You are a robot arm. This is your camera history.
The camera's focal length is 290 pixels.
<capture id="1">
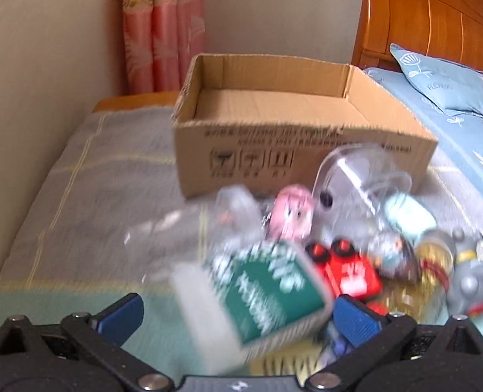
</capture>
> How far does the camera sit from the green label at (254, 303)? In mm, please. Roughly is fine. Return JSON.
{"value_mm": 148}
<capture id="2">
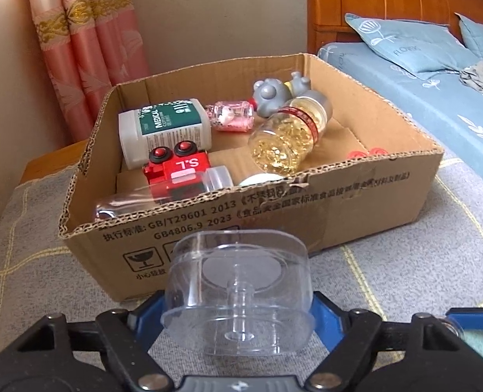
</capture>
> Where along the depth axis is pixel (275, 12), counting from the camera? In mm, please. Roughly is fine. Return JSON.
{"value_mm": 1112}
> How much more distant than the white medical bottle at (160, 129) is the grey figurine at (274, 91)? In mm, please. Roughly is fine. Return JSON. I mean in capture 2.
{"value_mm": 57}
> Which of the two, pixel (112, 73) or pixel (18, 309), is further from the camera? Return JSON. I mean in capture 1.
{"value": "pixel (112, 73)"}
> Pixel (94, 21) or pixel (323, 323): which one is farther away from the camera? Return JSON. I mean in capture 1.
{"value": "pixel (94, 21)"}
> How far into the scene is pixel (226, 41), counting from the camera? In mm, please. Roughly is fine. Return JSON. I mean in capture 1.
{"value_mm": 1203}
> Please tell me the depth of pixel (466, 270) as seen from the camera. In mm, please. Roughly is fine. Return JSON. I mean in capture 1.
{"value_mm": 176}
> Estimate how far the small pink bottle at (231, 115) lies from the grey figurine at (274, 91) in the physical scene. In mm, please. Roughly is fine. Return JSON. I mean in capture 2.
{"value_mm": 55}
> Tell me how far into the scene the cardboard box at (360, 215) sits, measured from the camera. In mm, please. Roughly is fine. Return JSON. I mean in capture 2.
{"value_mm": 187}
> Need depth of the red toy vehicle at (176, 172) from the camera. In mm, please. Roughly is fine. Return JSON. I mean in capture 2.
{"value_mm": 214}
